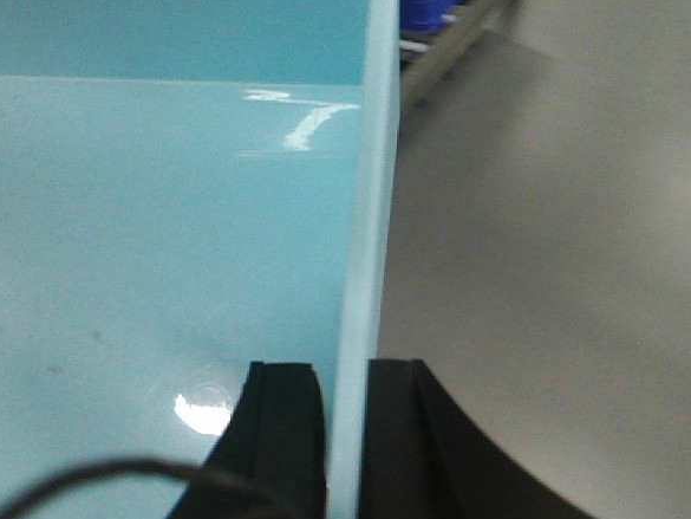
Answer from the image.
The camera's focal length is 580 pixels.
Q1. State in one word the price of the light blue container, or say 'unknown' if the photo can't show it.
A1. Unknown

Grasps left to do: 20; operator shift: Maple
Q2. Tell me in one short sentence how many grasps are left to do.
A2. There are 20 grasps left to do.

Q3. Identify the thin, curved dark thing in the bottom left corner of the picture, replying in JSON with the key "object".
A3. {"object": "cable"}

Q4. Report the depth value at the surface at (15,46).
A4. 8.1 inches

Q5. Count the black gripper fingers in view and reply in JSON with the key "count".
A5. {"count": 2}

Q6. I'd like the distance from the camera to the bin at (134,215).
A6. 7.9 inches

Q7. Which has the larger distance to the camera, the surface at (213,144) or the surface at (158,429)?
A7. the surface at (213,144)

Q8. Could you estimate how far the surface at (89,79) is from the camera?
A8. 8.4 inches

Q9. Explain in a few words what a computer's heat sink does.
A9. Draws heat away from components

